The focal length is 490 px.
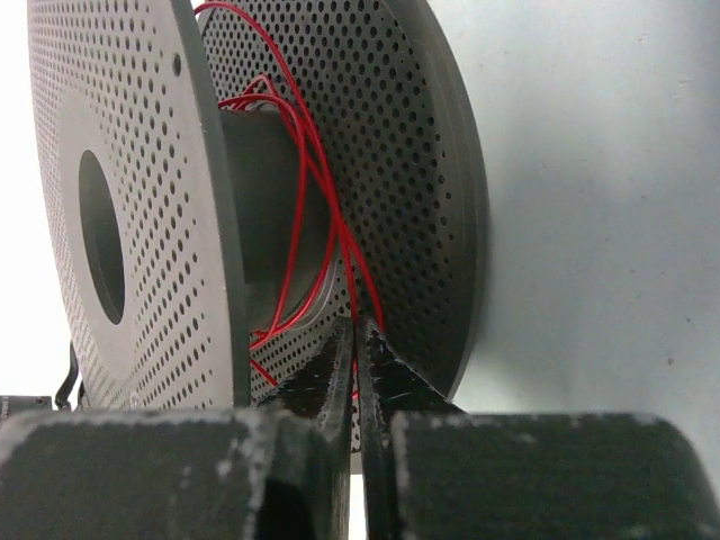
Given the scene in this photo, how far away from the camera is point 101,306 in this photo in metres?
0.174

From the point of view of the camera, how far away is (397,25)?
4.75 inches

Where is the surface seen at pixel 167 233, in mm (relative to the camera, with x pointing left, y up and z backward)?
(43, 8, -106)

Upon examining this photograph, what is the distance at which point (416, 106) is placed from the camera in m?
0.121

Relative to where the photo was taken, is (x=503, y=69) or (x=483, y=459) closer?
(x=483, y=459)

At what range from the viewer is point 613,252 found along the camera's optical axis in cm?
9.1

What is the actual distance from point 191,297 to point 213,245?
0.018 m

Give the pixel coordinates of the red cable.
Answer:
(350, 281)

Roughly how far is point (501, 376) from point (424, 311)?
0.027 meters

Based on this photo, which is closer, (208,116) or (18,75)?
(208,116)

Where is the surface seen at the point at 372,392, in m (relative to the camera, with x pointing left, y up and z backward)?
(-0.002, -0.022, -0.088)

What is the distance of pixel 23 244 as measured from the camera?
547 millimetres

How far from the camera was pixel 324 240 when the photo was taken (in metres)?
0.166

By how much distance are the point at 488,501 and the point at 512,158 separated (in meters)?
0.089

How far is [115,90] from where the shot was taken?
114 mm

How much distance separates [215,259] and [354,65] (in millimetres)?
79

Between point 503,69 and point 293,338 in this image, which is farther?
point 293,338

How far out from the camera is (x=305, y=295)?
6.85 inches
